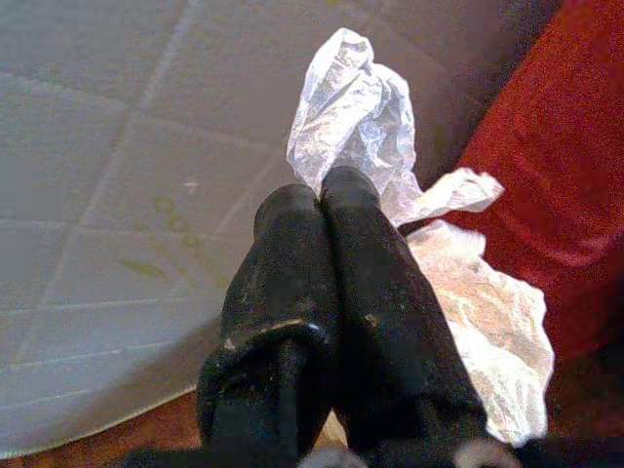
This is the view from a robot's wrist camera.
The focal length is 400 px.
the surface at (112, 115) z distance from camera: 201 mm
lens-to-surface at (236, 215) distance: 312 mm
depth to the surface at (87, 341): 370 mm
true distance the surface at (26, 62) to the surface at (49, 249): 133 mm
